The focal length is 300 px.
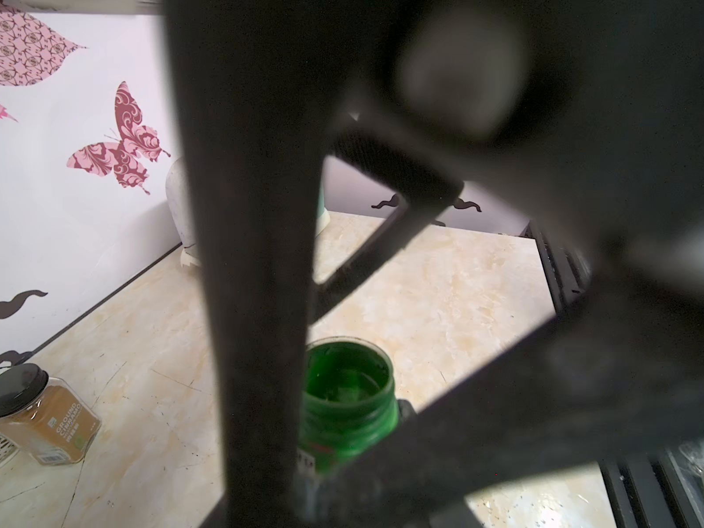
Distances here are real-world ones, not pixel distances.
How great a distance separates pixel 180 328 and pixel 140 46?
0.494m

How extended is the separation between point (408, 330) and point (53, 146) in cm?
60.3

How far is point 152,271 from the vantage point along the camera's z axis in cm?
55.9

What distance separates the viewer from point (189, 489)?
0.288 metres

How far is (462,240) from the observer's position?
2.069ft

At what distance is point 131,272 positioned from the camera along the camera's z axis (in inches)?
22.49

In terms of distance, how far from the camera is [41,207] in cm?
42.3

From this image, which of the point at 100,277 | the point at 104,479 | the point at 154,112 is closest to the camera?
the point at 104,479

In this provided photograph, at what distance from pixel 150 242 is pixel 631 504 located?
0.786 meters

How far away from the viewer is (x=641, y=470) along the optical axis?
30.9cm

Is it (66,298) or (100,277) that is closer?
(66,298)

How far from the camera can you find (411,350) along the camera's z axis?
0.415m

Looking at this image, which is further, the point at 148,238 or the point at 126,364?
the point at 148,238

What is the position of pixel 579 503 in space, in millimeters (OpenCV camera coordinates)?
(203, 202, 285)

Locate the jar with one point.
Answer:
[347,398]

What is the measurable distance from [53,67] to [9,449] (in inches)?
18.80

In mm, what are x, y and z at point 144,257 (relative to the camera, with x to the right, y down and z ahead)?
(-435, -13, 593)

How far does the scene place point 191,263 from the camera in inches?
20.90
